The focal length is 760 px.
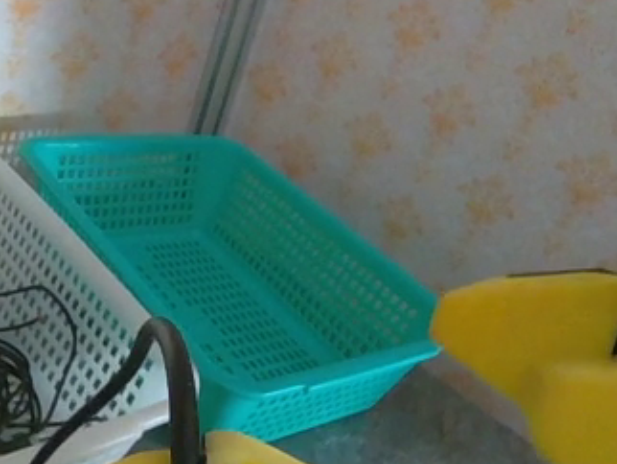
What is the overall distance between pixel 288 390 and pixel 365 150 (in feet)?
1.29

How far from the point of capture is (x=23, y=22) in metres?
0.65

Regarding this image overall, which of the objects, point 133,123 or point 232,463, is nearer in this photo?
point 232,463

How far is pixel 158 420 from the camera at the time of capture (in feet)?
1.35

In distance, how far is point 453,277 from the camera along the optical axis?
31.10 inches

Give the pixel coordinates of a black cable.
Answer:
(184, 403)

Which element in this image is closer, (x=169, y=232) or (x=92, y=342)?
(x=92, y=342)

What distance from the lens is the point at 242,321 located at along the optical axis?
0.71 m

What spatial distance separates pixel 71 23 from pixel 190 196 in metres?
0.22

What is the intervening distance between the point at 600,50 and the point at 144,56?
44.0cm

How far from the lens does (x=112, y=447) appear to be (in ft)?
1.37

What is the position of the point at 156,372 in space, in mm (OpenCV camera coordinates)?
(-95, 87, 462)

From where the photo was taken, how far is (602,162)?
0.69 m

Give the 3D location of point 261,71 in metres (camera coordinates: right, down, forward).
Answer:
(-0.056, -0.186, 0.874)

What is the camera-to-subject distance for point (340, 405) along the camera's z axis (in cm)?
61.1

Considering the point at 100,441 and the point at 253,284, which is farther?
the point at 253,284

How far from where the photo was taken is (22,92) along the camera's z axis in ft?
2.27
